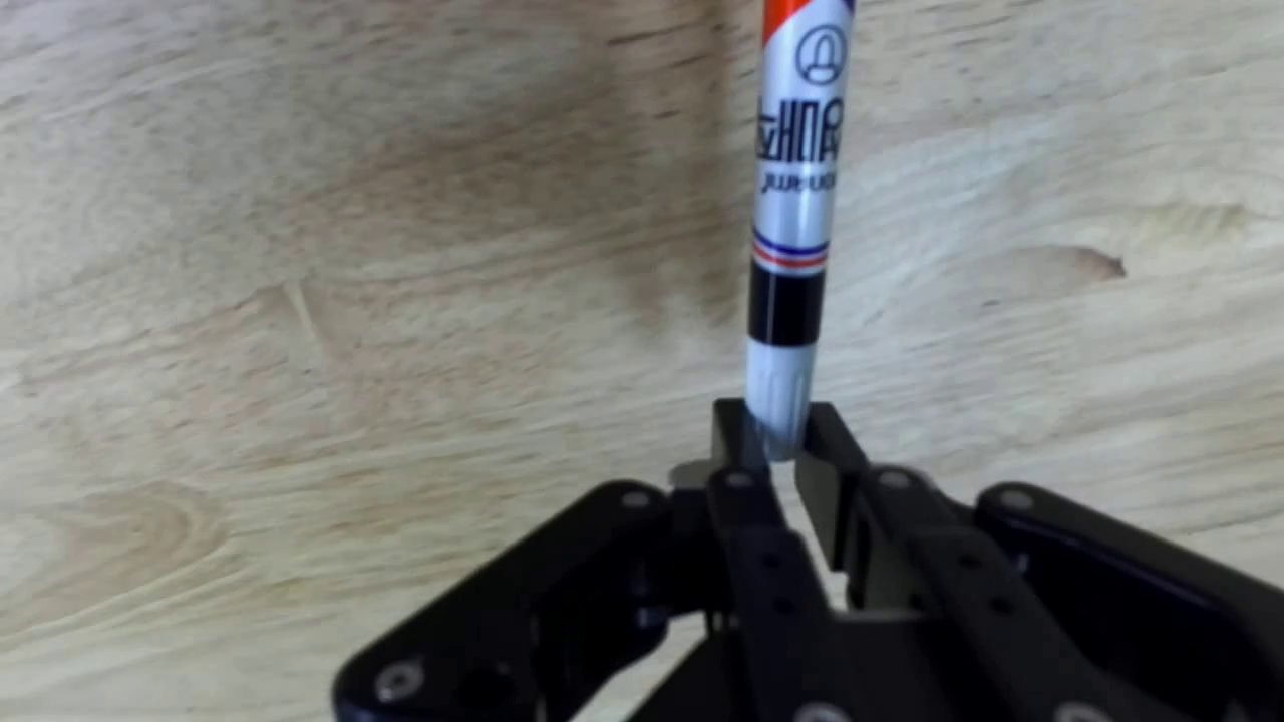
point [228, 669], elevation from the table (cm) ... 0.0
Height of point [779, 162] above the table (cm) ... 5.5
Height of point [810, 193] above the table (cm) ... 5.6
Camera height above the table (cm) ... 19.0
